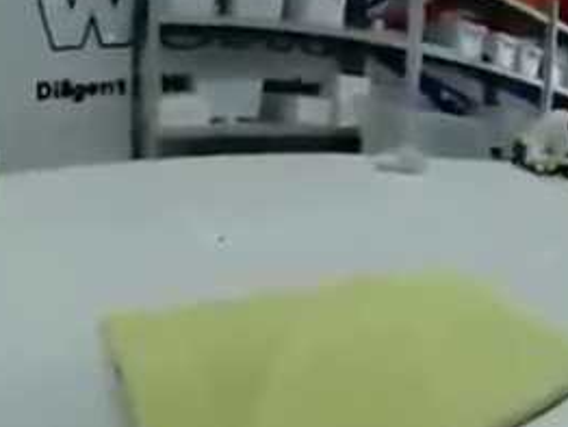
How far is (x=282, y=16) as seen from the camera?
233.9cm

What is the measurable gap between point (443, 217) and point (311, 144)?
229.3 centimetres

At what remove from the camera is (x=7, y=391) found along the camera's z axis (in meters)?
0.25

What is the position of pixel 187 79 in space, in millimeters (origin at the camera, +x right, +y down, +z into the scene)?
(-571, -830, 2684)

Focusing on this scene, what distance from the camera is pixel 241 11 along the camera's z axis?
2133mm

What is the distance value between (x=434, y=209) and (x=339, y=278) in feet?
1.24

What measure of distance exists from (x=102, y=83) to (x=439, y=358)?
2592 millimetres

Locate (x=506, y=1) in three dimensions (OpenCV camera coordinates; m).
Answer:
(1.623, -1.615, 2.854)

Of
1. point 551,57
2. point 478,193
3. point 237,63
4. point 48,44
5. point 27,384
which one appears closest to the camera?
point 27,384

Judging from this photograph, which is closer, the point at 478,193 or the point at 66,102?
the point at 478,193

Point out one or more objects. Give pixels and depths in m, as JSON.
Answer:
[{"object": "white table", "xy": [55, 265], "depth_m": 0.457}, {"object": "pale yellow garment", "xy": [332, 393], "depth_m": 0.276}]

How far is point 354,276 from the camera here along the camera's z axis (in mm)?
471

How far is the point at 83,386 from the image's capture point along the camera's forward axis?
0.27 m

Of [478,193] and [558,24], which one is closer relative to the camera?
[478,193]

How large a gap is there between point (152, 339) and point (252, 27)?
84.89 inches

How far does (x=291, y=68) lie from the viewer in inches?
116.50

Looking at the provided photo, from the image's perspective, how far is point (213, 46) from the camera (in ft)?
8.87

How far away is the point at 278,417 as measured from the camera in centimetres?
24.8
